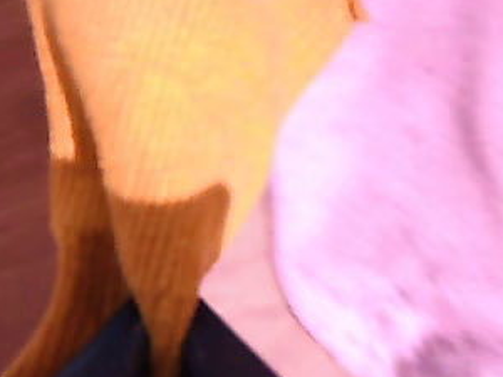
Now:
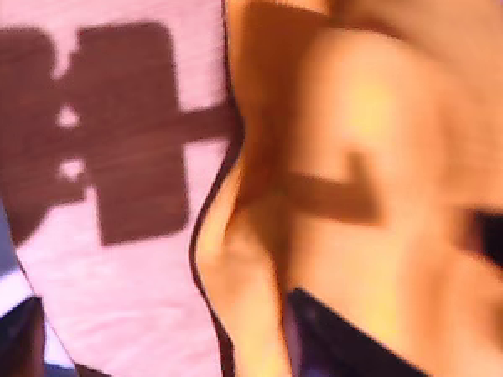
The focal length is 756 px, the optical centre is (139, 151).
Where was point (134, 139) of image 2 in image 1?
out of view
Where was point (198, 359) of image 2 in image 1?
out of view
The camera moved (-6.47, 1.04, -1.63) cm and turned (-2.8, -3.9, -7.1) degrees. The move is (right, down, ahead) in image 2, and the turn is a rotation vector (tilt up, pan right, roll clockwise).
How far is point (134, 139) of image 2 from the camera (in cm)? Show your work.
Match in image 1: out of view, so can't triangulate
Depth ~ 24.3 cm
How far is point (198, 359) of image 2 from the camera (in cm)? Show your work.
Match in image 1: out of view, so can't triangulate
Depth ~ 25.0 cm
